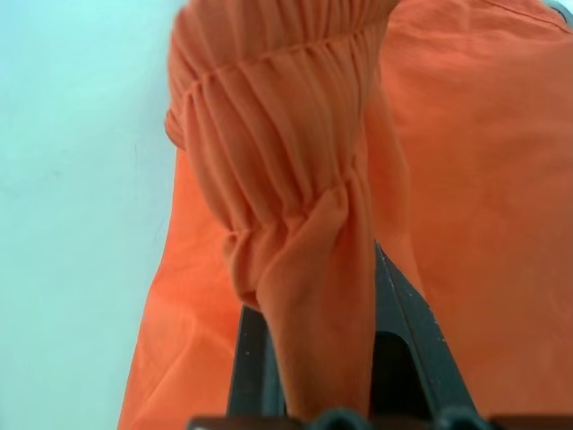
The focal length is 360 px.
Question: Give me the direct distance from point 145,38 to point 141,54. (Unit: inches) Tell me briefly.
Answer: Straight-line distance, point 145,38 to point 141,54: 0.6 inches.

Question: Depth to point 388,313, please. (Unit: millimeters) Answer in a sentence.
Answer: Along the camera's viewing axis, point 388,313 is 65 millimeters out.

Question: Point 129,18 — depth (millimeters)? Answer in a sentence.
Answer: Along the camera's viewing axis, point 129,18 is 321 millimeters out.

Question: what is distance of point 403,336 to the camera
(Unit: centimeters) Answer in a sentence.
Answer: In camera coordinates, point 403,336 has a depth of 6.2 centimeters.

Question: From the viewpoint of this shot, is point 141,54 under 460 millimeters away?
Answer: Yes

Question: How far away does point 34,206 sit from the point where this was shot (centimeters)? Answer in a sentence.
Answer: Measured from the camera, point 34,206 is 29.0 centimeters away.

